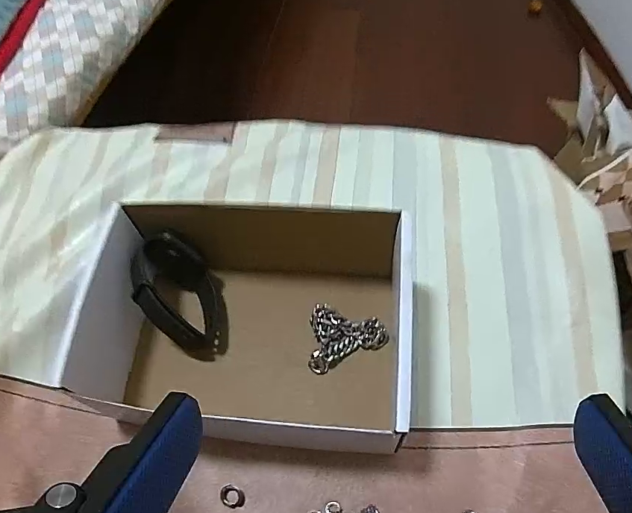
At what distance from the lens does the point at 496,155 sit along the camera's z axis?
1.131 feet

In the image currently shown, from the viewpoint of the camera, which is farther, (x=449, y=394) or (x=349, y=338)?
(x=349, y=338)

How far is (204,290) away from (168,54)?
1237mm

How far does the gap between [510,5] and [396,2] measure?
1.337 ft

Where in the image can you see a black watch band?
(178, 294)

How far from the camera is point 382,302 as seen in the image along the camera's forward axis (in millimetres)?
289

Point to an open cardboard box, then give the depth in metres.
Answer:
(402, 283), 0.219 metres

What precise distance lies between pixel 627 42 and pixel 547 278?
1111mm

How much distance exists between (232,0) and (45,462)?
1.590 meters

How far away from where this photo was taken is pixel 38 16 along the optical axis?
21.39 inches

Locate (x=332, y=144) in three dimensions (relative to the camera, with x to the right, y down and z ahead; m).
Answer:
(0.012, -0.091, 0.367)

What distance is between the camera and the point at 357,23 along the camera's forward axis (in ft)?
4.211

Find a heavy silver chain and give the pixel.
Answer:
[346,332]

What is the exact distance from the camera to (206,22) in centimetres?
136.5

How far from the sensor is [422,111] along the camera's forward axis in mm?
1035

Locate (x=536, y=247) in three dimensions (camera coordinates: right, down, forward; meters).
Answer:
(0.153, -0.007, 0.296)

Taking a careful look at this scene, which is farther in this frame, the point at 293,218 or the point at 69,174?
the point at 69,174

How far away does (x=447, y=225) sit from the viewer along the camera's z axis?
0.316 meters

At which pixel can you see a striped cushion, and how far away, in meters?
(503, 246), 0.301 meters

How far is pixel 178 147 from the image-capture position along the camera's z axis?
380 mm

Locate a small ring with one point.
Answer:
(232, 497)

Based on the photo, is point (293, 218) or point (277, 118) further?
point (277, 118)
